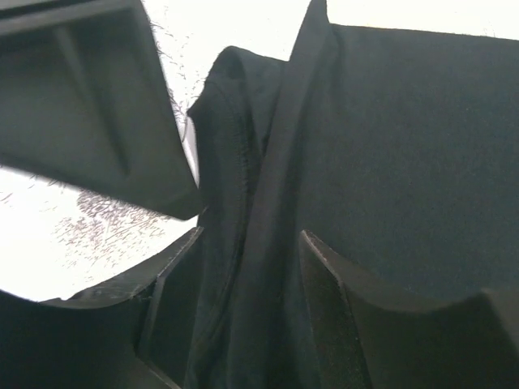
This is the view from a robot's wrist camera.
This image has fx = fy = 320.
What distance is the black fabric at pixel x=392, y=158 from the camera at?
A) 1.7 in
B) 14.2 in
C) 7.0 in
D) 3.5 in
C
Should you shift left or right to be lined up with the black fabric at pixel x=392, y=158?
A) left
B) right
B
